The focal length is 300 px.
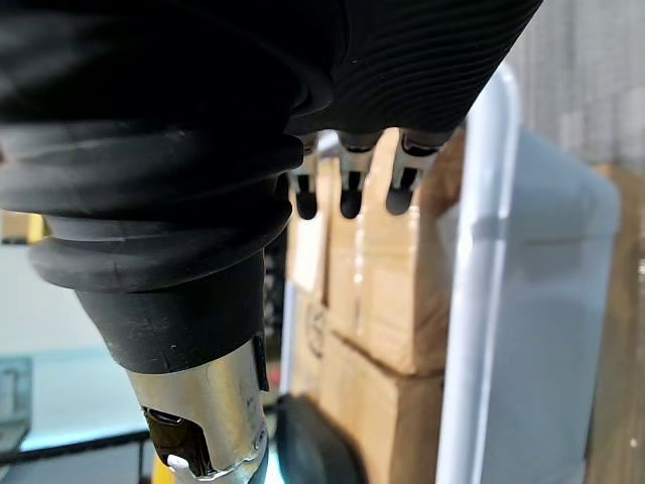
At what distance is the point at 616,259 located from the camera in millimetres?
496

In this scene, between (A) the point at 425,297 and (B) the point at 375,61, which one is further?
(A) the point at 425,297

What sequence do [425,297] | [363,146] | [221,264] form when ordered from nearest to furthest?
1. [221,264]
2. [363,146]
3. [425,297]

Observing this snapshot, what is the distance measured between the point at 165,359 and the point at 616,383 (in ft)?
2.36

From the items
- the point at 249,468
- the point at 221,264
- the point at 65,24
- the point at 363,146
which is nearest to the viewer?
the point at 65,24

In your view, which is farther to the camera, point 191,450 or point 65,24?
point 191,450

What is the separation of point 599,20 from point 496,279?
0.59 metres

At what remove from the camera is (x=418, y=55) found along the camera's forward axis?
6.6 centimetres

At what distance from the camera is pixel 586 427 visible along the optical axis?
0.49m

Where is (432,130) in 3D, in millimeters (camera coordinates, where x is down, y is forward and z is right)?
(-43, 105, 41)

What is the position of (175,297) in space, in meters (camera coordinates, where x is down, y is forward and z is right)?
(0.009, 0.061, -0.028)

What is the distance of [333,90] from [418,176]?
10.9 cm

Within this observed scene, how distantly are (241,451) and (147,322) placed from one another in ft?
0.16

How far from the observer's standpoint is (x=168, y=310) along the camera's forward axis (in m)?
0.06

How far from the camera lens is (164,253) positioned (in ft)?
0.17

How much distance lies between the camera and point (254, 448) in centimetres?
8.9

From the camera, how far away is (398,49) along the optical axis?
6.3 cm

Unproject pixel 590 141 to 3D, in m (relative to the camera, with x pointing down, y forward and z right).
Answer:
(-0.205, 0.548, 0.498)

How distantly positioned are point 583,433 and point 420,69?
0.66 metres

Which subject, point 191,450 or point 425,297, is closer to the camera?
point 191,450

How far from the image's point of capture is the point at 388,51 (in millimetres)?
63

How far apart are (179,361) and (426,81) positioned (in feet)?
0.29

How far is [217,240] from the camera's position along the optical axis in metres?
0.06
